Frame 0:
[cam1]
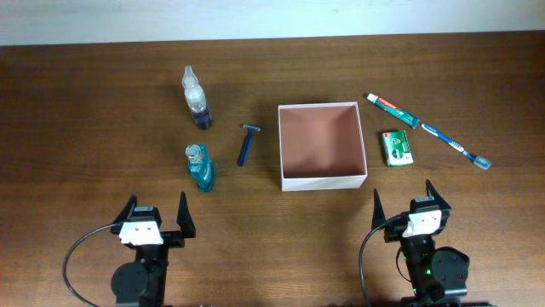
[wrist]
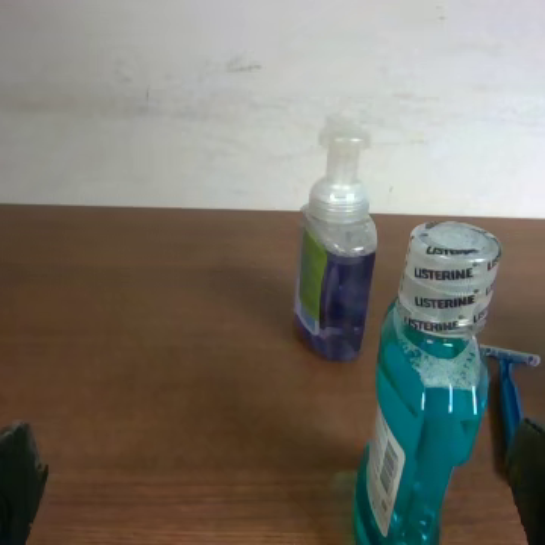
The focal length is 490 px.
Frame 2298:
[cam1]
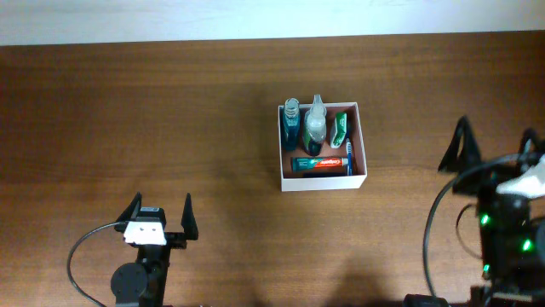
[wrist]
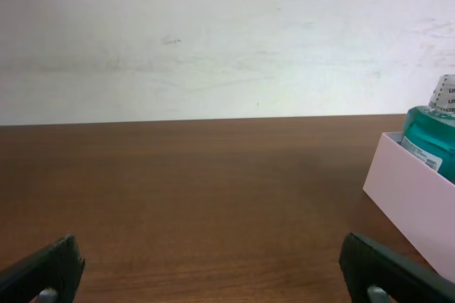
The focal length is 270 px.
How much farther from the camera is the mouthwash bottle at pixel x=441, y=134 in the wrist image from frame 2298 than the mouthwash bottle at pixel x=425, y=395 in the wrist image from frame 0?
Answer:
4.4 inches
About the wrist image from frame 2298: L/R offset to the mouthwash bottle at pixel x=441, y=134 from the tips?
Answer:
9.4 inches right
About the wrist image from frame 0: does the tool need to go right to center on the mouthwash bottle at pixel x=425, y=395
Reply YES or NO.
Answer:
YES
